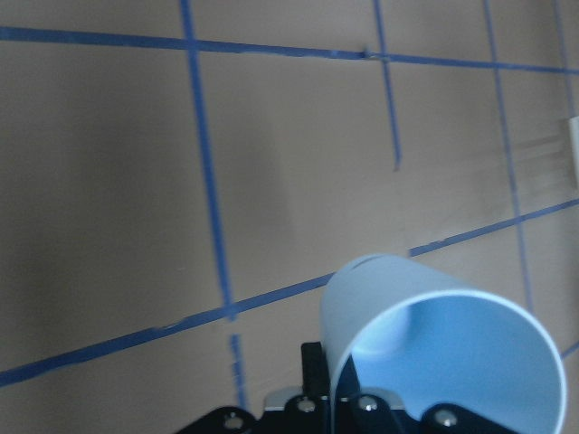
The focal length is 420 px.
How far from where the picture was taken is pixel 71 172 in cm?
31.4

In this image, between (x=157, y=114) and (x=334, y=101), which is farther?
(x=334, y=101)

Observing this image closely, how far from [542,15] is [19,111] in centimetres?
82.7

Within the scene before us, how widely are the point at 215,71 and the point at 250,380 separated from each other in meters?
0.28

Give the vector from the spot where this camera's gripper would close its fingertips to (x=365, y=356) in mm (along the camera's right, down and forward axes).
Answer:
(24, 11, 48)

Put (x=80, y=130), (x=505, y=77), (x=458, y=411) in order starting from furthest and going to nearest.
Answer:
(x=505, y=77), (x=80, y=130), (x=458, y=411)

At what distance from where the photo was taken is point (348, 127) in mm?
470

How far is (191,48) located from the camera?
374 mm

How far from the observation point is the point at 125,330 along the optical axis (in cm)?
32.4

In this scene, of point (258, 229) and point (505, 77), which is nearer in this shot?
point (258, 229)

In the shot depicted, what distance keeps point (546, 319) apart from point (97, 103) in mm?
706

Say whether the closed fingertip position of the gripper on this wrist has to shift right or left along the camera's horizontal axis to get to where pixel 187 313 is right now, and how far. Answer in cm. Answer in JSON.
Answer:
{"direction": "left", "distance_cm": 10.0}

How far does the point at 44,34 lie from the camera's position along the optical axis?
31.1 cm

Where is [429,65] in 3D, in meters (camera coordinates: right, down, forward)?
(0.182, -0.204, 0.557)

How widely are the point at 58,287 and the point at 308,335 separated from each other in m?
0.23

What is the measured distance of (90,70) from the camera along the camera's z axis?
1.073 ft

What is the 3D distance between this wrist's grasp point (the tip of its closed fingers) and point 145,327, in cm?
21.7

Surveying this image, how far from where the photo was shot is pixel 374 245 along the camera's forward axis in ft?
1.56

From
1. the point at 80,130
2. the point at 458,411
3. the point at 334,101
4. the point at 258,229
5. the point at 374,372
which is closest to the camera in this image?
the point at 458,411

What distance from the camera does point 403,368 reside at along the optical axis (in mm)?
203

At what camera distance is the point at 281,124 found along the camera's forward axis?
42.1cm

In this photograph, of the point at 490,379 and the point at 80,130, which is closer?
the point at 490,379

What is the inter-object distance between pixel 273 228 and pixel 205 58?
168 millimetres

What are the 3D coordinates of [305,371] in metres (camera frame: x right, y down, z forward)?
(0.004, 0.049, 0.135)

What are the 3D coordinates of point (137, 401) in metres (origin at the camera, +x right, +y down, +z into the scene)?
(-0.120, 0.142, 0.324)

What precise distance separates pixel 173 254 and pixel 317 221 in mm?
153

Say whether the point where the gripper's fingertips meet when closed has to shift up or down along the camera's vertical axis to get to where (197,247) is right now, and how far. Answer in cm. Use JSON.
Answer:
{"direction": "up", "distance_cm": 3.3}
